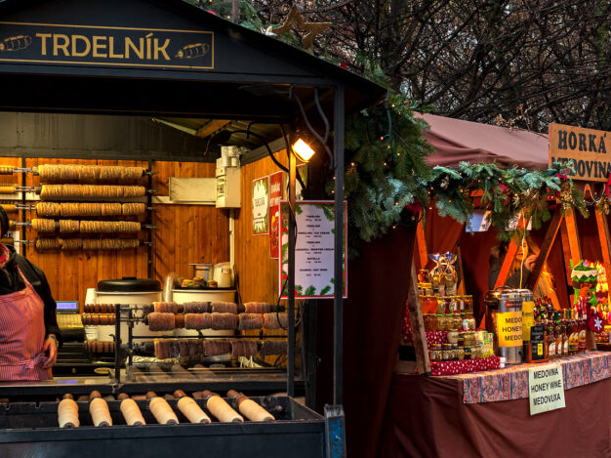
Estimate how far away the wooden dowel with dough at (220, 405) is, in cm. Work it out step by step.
Endpoints: (205, 391), (237, 422)
Physical size ≈ 19.7 cm
Size in pixels = √((237 − 205)² + (422 − 391)²) = 45 px
Focal length ≈ 930 px
Distance = focal length × physical size / size in pixels = 930 × 19.7 / 45 = 407.1 cm
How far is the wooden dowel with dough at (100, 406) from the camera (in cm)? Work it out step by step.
Endpoints: (94, 390), (104, 426)
Physical size ≈ 15.6 cm
Size in pixels = √((104 − 94)² + (426 − 390)²) = 37 px
Distance = focal length × physical size / size in pixels = 930 × 15.6 / 37 = 392.1 cm
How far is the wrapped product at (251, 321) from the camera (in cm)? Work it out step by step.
Endpoints: (238, 321), (263, 321)
Physical size ≈ 15.6 cm
Size in pixels = 263 − 238 = 25 px
Distance = focal length × physical size / size in pixels = 930 × 15.6 / 25 = 580.3 cm
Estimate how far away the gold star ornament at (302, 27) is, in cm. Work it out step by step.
Endpoints: (268, 26), (311, 49)
Physical size ≈ 21.0 cm
Size in pixels = √((311 − 268)² + (49 − 26)²) = 49 px
Distance = focal length × physical size / size in pixels = 930 × 21.0 / 49 = 398.6 cm
